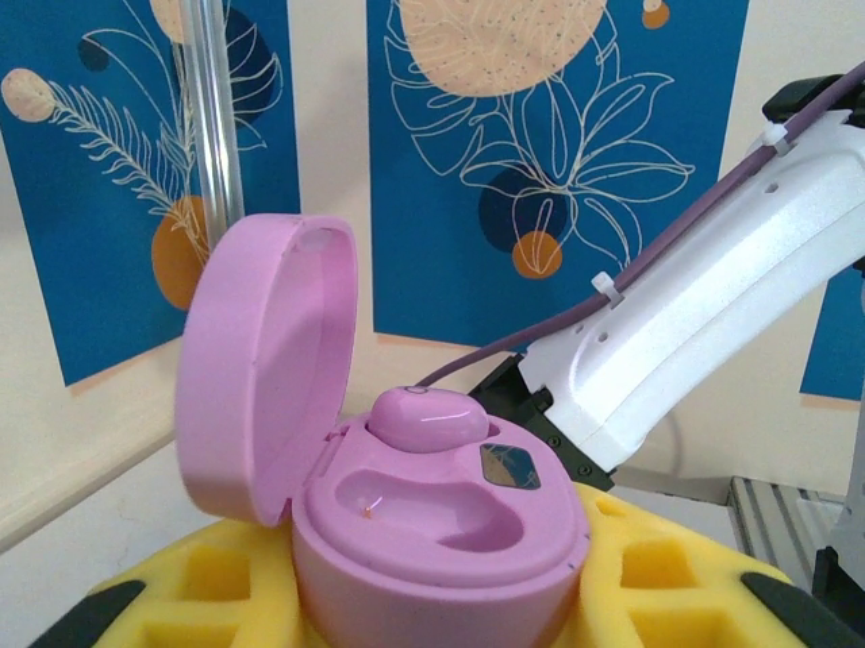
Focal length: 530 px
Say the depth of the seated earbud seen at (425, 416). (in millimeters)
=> 86 millimeters
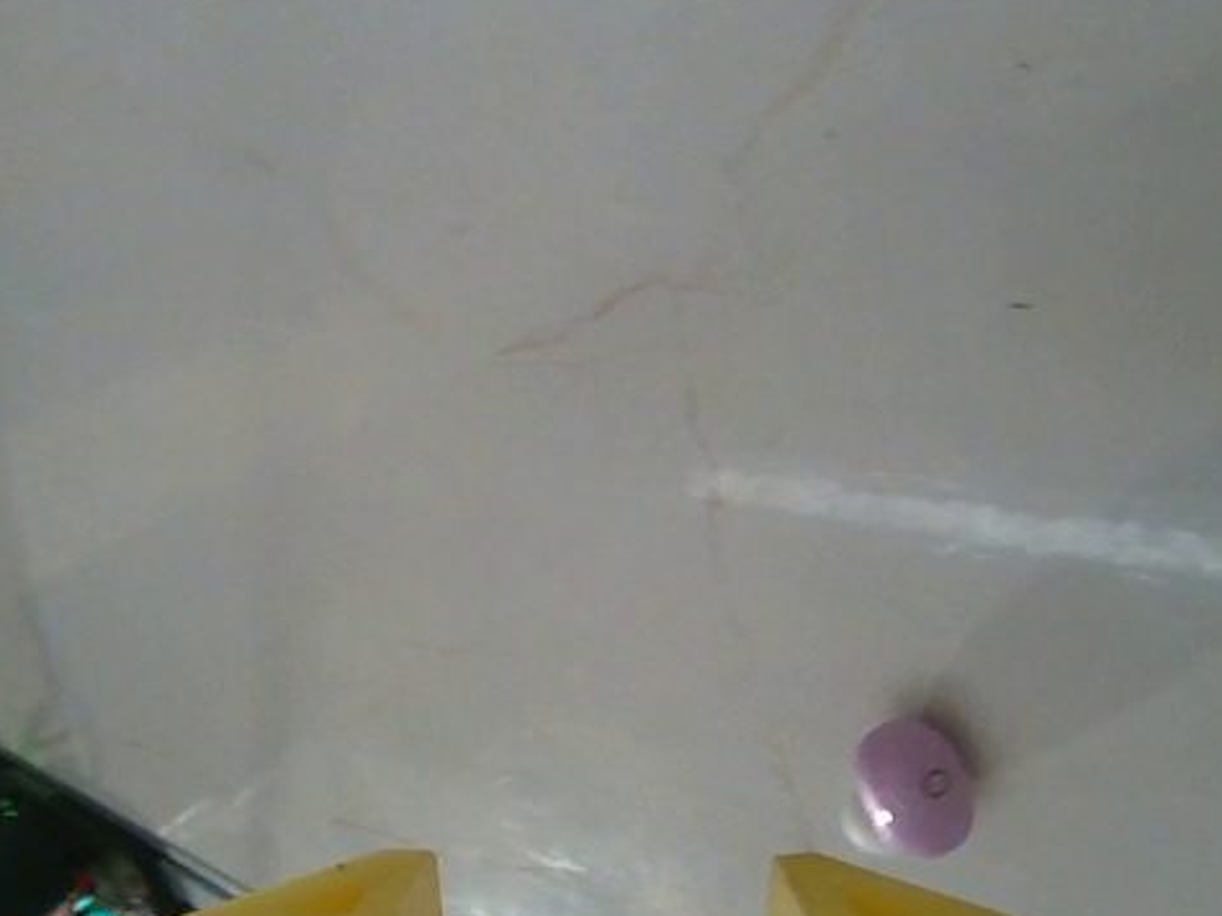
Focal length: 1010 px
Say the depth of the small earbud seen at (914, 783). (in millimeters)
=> 150 millimeters
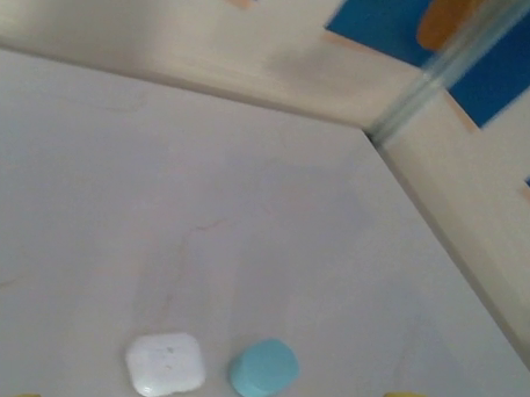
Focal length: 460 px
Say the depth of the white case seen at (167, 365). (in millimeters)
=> 325 millimeters
